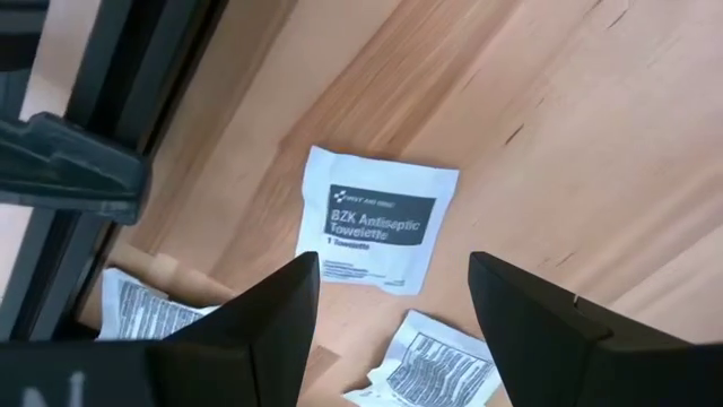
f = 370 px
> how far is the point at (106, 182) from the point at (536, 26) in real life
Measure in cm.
roughly 12.7 cm
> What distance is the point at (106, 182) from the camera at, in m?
roughly 0.100 m
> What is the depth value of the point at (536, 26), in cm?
roughly 10.2 cm
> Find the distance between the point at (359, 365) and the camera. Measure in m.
roughly 0.170 m
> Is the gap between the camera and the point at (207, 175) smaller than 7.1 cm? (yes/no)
no
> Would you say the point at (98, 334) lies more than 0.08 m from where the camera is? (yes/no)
yes
